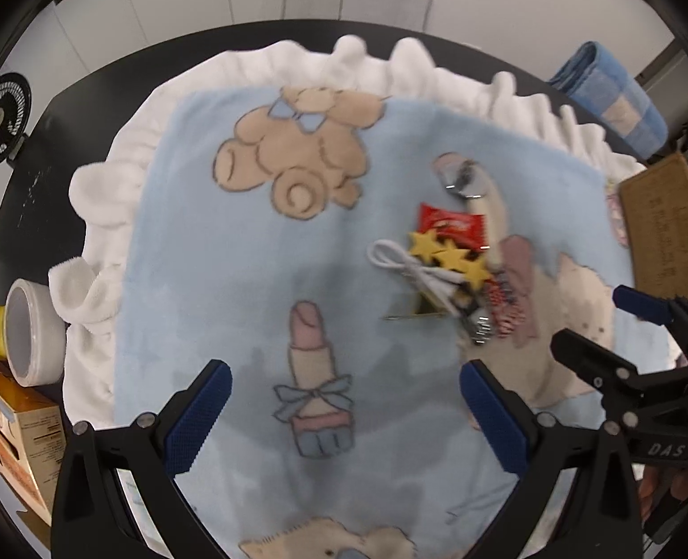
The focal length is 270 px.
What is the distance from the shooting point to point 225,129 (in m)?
0.17

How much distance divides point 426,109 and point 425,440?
10.16 inches

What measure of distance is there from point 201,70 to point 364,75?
173 millimetres

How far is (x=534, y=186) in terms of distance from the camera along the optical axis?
0.661 feet

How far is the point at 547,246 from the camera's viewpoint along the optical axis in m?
0.19

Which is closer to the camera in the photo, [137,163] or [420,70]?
[137,163]

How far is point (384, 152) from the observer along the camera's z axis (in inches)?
7.32

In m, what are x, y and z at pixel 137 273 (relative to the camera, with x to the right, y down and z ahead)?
(-0.141, -0.005, 0.148)

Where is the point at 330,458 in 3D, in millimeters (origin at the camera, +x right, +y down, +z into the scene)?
(-9, 112, 145)

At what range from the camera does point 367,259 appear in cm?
17.0

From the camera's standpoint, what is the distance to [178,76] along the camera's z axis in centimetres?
19.4

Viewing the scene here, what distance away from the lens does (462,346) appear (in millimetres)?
168

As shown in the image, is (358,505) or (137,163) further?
(137,163)

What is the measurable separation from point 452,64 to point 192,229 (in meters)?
0.33

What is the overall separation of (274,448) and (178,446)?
9.6cm

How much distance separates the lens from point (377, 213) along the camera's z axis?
0.18 metres

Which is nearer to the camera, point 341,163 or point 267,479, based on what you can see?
point 267,479

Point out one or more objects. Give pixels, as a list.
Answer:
- black table [41,182]
- tape roll [30,336]
